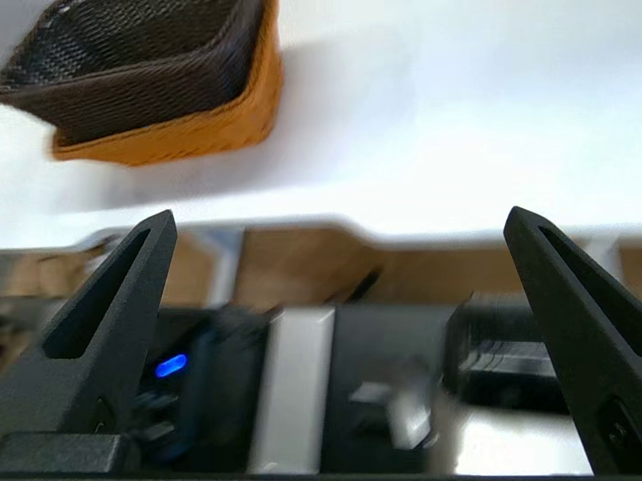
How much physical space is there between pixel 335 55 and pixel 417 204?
0.700ft

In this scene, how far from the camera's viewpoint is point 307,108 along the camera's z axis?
1.614 ft

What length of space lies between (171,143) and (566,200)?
15.56 inches

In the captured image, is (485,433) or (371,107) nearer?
(485,433)

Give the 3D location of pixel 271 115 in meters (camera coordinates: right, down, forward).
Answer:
(-0.057, -0.140, 0.482)

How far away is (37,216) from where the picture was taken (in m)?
0.53

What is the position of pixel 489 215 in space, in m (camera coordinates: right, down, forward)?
(0.151, -0.022, 0.409)

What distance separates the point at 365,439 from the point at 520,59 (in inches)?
15.69

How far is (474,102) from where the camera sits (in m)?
0.45

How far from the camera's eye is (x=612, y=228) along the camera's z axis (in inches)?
15.22

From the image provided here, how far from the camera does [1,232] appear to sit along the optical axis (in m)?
0.54

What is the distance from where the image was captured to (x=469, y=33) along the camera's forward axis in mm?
479

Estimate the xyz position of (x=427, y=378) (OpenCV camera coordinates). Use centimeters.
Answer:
(8.9, 11.6, 37.1)

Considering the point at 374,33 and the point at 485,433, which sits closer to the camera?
the point at 485,433

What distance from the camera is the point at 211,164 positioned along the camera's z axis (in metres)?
0.49

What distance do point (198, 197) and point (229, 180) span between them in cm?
4.0

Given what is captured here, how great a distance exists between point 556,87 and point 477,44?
9.2cm

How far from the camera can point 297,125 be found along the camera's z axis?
48.7 cm

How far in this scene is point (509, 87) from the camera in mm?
448

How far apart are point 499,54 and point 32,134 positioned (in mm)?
631
